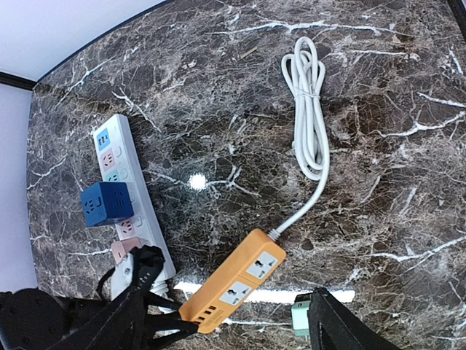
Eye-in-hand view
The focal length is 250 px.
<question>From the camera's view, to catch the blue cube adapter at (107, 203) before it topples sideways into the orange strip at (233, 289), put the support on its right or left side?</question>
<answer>right</answer>
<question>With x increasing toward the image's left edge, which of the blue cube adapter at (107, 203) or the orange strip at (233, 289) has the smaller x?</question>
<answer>the orange strip</answer>
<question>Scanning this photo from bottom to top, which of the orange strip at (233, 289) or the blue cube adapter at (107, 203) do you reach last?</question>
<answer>the blue cube adapter</answer>
